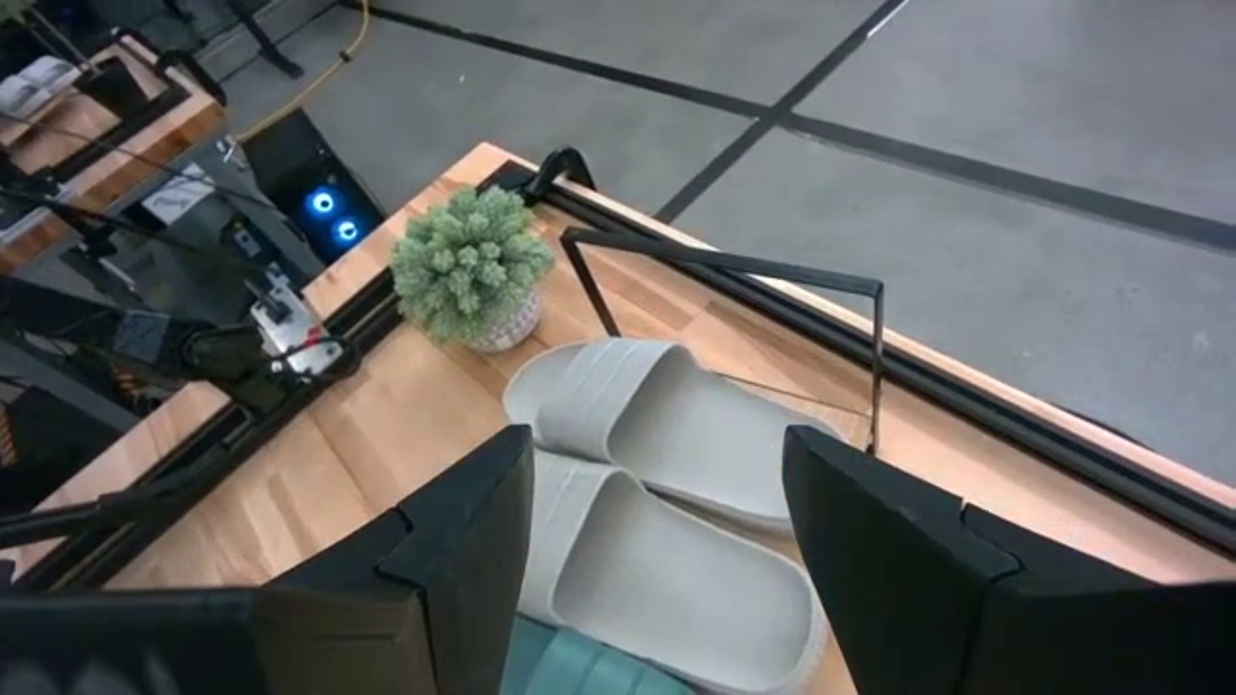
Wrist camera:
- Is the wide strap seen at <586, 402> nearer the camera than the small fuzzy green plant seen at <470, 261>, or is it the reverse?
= wide strap
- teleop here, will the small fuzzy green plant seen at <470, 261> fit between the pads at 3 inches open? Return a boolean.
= false
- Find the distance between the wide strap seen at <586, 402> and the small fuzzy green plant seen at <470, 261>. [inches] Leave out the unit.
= 7.3
